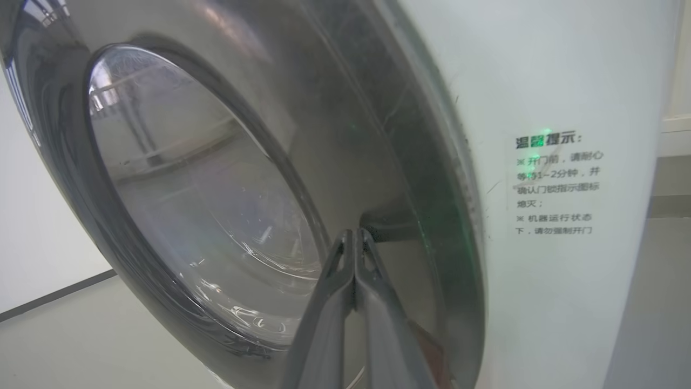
Q: camera to the printed notice near (556, 184) longer than camera to the surface at (168, 357)?
A: Yes
B: No
A: B
Q: Is distance camera to the surface at (548, 294) smaller than 90 millimeters?
A: No
B: Yes
A: A
Q: Is the gap between the camera and the surface at (541, 261) smaller than 200 millimeters?
A: Yes
B: No
A: A
Q: What depth does the camera see the surface at (570, 149) at?
A: 43 millimeters
B: 9 millimeters
C: 93 millimeters
D: 20 millimeters
A: C
Q: What is the distance between the camera and the surface at (574, 59)?
A: 83 millimeters
B: 43 millimeters
A: A
Q: If I'm looking through this camera, how far away is the surface at (137, 362)?
A: 747 millimeters
B: 445 millimeters
A: A
Q: depth of the surface at (517, 116)
A: 96 millimeters
B: 145 millimeters
A: A
